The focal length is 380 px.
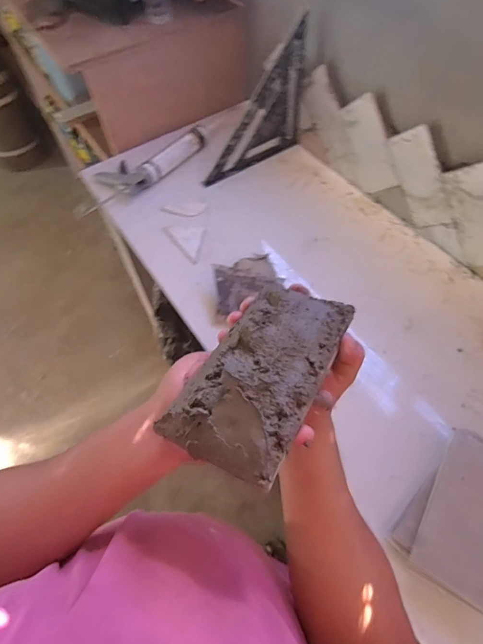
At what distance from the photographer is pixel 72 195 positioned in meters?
2.146

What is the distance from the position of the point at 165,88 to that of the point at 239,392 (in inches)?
39.55

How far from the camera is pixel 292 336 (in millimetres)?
328

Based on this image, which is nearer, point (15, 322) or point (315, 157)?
point (315, 157)

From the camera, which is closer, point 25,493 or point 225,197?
point 25,493

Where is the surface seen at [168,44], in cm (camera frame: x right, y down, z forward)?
(-17.9, -68.5, 92.3)

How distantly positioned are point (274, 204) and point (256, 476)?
0.772 metres

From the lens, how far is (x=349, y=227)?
86.5 centimetres

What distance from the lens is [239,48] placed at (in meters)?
1.035

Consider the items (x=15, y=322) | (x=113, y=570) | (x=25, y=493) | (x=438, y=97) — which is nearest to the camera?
(x=113, y=570)

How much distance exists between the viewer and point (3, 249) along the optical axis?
2.217m

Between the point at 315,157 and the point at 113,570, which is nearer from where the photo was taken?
the point at 113,570

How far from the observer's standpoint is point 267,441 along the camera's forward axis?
264 mm

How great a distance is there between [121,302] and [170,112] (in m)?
0.950

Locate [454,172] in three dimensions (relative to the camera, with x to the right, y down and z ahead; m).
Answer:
(0.400, -0.280, 0.706)

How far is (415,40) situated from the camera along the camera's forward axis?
658mm

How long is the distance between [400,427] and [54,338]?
5.282 ft

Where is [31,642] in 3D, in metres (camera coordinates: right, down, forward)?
(-0.105, 0.160, 0.190)

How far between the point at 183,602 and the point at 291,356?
0.190m

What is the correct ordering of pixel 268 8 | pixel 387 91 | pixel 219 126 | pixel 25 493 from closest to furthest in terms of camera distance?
pixel 25 493
pixel 387 91
pixel 268 8
pixel 219 126

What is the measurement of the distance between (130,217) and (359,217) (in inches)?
21.68

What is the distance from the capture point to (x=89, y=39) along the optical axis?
0.941 meters

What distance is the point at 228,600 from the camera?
27.2cm
